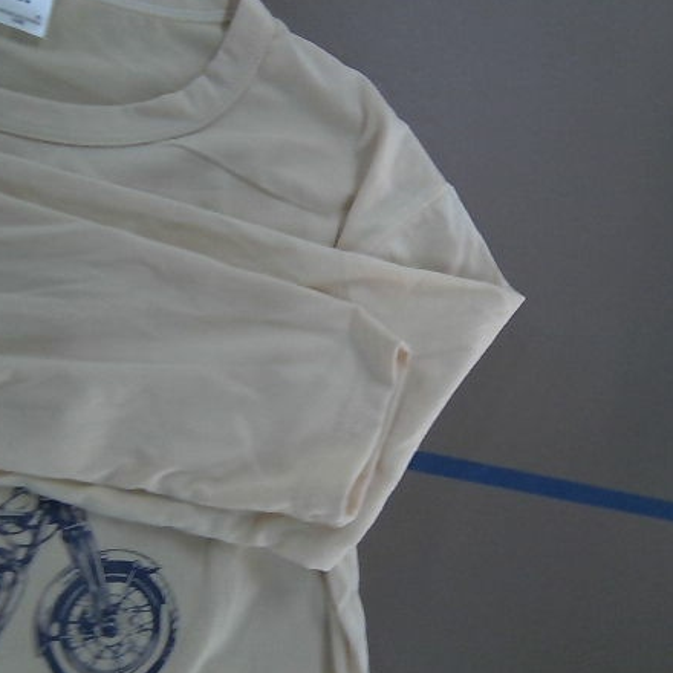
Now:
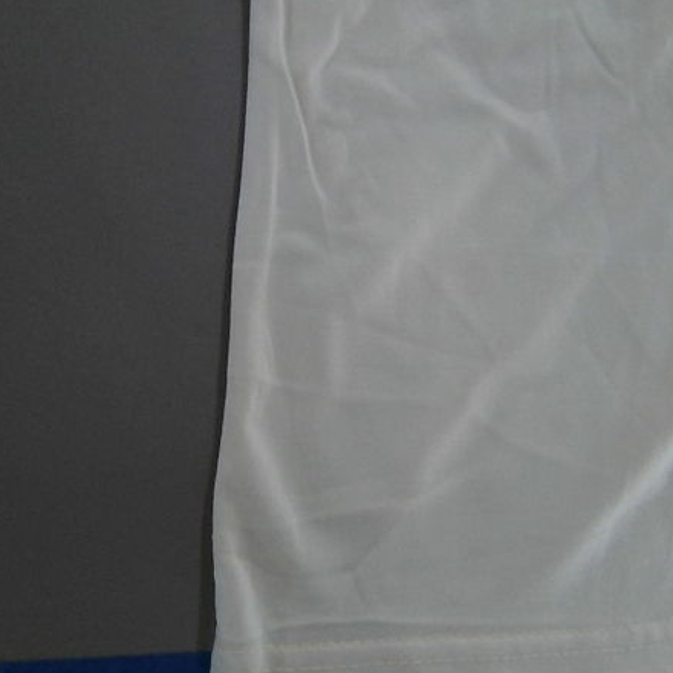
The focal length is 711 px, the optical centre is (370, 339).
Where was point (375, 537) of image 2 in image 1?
out of view
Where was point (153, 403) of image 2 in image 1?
out of view
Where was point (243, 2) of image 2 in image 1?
out of view
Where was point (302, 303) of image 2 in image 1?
out of view
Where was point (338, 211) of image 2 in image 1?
out of view
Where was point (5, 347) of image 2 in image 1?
out of view
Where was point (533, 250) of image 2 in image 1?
out of view
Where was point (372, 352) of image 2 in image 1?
out of view
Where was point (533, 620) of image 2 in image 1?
out of view
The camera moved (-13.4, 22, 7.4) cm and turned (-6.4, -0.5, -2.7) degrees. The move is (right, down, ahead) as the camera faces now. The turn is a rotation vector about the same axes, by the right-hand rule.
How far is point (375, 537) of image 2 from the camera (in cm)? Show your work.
Match in image 1: out of view, so can't triangulate
Depth by eye ~ 20.5 cm
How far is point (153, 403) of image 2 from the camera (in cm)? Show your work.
Match in image 1: out of view, so can't triangulate
Depth by eye ~ 19.0 cm
